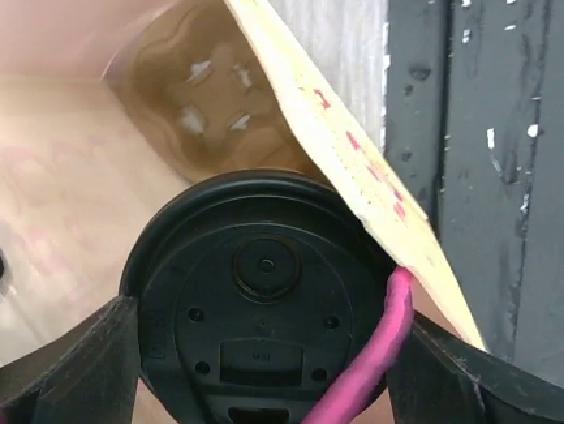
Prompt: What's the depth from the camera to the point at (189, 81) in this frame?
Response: 362 mm.

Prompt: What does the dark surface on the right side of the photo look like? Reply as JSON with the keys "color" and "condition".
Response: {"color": "dark grey", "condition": "worn, with pale chips or specks"}

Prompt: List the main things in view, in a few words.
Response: Black lid, pink cord-like strip, pale container, brown object, gripper fingers, dark slats

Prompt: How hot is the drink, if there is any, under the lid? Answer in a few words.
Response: Can't tell from the photo.

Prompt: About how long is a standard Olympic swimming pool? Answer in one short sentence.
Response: An Olympic swimming pool is 50 metres long.

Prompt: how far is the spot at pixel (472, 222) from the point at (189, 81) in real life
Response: 224 mm.

